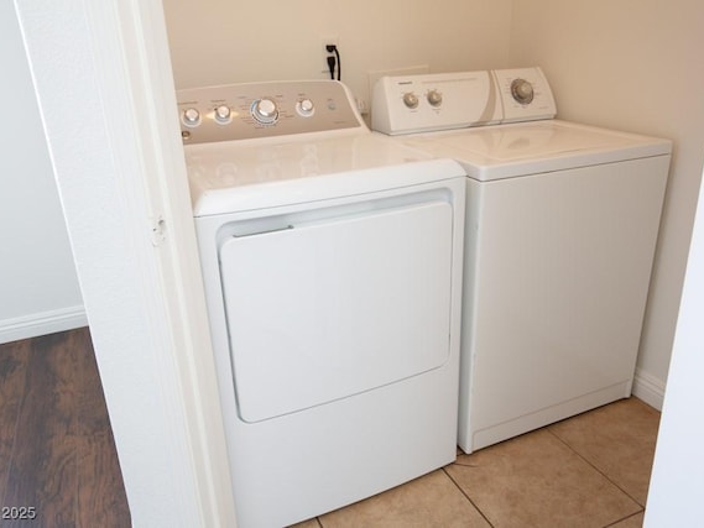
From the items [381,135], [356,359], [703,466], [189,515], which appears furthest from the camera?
[381,135]

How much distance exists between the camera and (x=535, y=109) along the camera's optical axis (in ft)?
6.52

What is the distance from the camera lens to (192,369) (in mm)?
1098

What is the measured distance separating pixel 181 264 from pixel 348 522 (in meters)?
0.89

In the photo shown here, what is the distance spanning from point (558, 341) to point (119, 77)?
139 centimetres

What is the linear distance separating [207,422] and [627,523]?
1104 millimetres

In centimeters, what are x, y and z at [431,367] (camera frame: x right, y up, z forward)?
(21, -28, 153)

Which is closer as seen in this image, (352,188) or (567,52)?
(352,188)

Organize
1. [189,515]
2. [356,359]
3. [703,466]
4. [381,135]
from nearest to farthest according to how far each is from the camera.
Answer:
[703,466] → [189,515] → [356,359] → [381,135]

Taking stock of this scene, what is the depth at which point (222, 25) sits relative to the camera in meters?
1.84

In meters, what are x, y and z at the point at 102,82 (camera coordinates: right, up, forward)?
(-0.35, 0.26, 0.82)

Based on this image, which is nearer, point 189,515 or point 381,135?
point 189,515

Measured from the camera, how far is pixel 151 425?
106cm

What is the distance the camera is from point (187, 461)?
110 cm

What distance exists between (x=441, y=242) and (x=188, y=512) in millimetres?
820

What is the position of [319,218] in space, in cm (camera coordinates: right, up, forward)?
(-7, 10, 129)

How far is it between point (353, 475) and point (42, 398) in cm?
121

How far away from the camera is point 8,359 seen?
228 centimetres

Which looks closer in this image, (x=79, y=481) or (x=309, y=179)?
(x=309, y=179)

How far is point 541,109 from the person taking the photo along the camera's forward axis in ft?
6.54

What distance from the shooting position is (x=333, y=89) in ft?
6.06

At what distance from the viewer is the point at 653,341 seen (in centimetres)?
188

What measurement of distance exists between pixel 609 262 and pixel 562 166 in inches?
15.3
